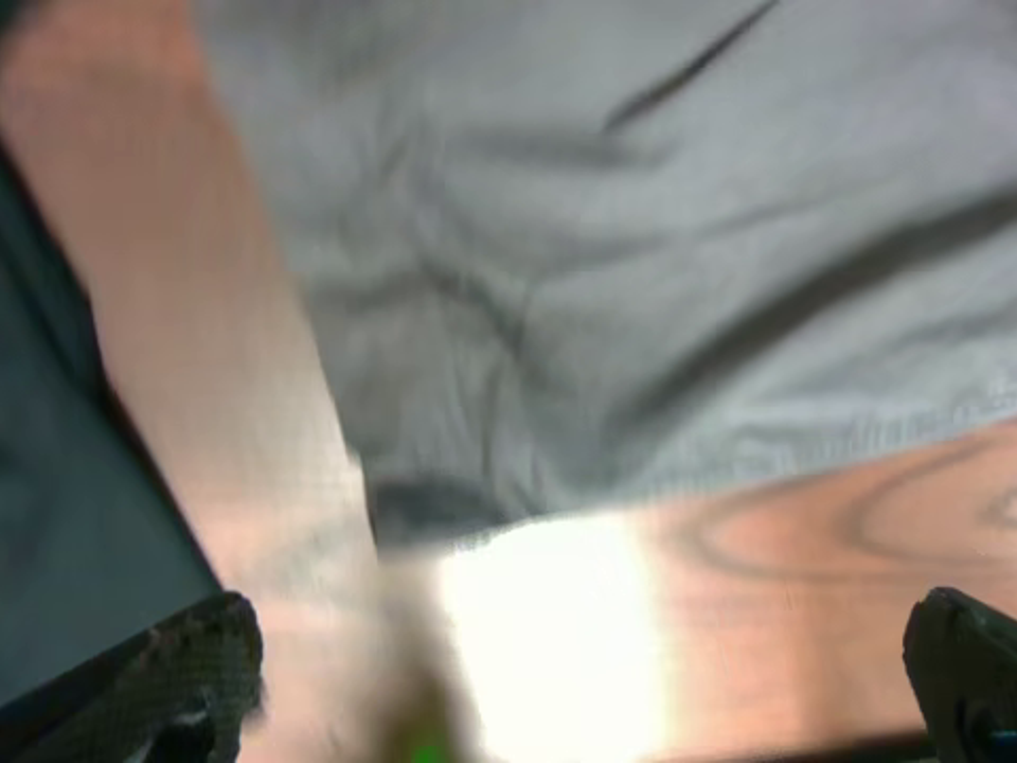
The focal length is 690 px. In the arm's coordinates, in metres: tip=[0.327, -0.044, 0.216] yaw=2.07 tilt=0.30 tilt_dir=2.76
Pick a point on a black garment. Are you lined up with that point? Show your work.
Black garment: pixel (51, 554)
Spot straight below the gripper: (467, 327)
Gap right in the image: about -0.178 m
Gap up in the image: about -0.089 m
Image right, in the arm's axes = (cos(yaw), sin(yaw)) = (cos(2.07), sin(2.07)) = (-0.479, 0.878)
Image up, in the arm's axes = (-sin(yaw), cos(yaw)) = (-0.878, -0.479)
Move = gap right * image right + gap up * image up = -0.178 * (-0.479, 0.878) + (-0.089) * (-0.878, -0.479) = (0.163, -0.114) m
Target = tip + move = (0.327, -0.044) + (0.163, -0.114) = (0.490, -0.158) m
Length of the move = sqrt(0.163^2 + (-0.114)^2) = 0.199 m
Lined up (within 0.02 m)? 0.199 >= 0.02, so no
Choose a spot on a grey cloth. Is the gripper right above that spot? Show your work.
Grey cloth: pixel (710, 244)
Spot straight below the gripper: (467, 327)
Gap right in the image: about 0.113 m
Gap up in the image: about 0.035 m
Image right, in the arm's axes = (cos(yaw), sin(yaw)) = (cos(2.07), sin(2.07)) = (-0.479, 0.878)
Image up, in the arm's axes = (-sin(yaw), cos(yaw)) = (-0.878, -0.479)
Move = gap right * image right + gap up * image up = 0.113 * (-0.479, 0.878) + 0.035 * (-0.878, -0.479) = (-0.085, 0.082) m
Target = tip + move = (0.327, -0.044) + (-0.085, 0.082) = (0.242, 0.038) m
Length of the move = sqrt((-0.085)^2 + 0.082^2) = 0.118 m
Lined up (within 0.02 m)? 0.118 >= 0.02, so no
